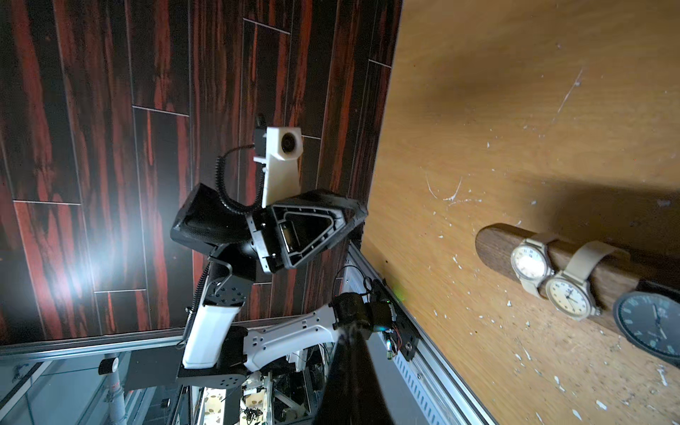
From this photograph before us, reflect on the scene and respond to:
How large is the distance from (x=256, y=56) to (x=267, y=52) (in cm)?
3.0

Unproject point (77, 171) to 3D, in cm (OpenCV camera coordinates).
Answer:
(-62.5, -8.4, 55.6)

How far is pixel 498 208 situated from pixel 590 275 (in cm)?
17.4

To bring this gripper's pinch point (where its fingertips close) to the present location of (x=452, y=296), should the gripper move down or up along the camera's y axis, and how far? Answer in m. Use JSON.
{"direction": "down", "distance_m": 0.088}

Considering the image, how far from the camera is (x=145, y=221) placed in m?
0.63

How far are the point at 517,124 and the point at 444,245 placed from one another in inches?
8.20

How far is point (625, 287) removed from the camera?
0.16 meters

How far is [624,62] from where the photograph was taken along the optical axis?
9.09 inches

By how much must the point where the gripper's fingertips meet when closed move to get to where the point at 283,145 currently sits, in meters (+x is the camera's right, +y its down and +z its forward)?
(-0.064, -0.114, 0.151)

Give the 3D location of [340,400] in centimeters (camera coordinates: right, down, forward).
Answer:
(-0.1, 4.6, 6.2)

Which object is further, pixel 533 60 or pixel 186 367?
pixel 186 367

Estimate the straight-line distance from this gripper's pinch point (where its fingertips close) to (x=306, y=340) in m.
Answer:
0.44

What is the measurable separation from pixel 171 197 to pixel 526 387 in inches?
31.48

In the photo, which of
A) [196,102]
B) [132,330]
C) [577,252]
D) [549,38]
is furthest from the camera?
[132,330]

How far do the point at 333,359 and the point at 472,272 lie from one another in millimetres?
373

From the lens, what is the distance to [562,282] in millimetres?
194

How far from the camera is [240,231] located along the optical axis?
0.28m

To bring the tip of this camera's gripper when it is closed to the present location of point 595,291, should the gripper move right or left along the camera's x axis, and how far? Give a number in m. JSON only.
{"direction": "right", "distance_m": 0.188}

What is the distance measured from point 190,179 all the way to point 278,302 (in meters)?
0.47

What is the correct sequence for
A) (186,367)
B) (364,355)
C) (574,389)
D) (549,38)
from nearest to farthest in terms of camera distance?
(364,355)
(574,389)
(549,38)
(186,367)

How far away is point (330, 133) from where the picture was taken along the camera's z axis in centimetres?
71.3

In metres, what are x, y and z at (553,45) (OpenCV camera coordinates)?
(0.254, -0.187, 0.289)

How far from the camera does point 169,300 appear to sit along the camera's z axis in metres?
0.71

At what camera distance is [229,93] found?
23.61 inches

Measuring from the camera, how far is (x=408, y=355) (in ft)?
1.64

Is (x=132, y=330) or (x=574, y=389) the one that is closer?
(x=574, y=389)

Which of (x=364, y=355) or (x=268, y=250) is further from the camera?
(x=268, y=250)
